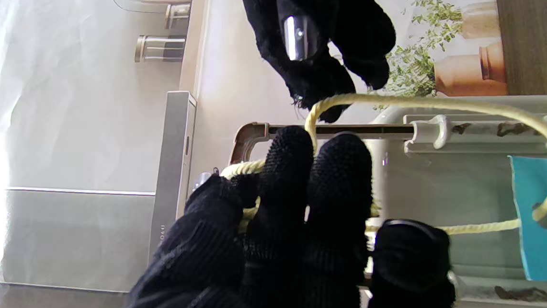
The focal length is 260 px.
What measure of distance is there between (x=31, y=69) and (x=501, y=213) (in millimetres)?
797

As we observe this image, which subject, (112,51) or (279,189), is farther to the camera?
(112,51)

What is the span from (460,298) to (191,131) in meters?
0.433

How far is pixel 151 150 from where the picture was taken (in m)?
0.484

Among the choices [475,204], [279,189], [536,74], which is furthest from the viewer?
[536,74]

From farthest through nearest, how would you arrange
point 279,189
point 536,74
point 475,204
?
point 536,74, point 475,204, point 279,189

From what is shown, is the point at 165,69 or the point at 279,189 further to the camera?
the point at 165,69

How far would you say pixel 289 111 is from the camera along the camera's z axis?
0.483 m

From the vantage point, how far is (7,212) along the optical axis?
478 mm

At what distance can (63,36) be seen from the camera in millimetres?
539

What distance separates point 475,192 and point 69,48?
712 mm

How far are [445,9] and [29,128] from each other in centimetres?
84.3

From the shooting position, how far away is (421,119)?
7.82 inches

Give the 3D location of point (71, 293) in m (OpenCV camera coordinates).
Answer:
(-0.363, 0.249, 0.430)

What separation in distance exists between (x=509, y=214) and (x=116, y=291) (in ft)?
1.761

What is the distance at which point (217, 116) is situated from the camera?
1.606 feet

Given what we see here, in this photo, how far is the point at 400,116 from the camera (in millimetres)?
206

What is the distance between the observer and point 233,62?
19.98 inches

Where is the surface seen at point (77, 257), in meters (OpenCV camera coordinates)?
(-0.359, 0.189, 0.445)

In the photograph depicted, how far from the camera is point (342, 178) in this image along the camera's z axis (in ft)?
0.302

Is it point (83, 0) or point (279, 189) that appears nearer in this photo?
point (279, 189)

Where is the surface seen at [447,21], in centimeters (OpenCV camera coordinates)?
(31.0, -23.6, 49.9)

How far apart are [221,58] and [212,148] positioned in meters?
0.178
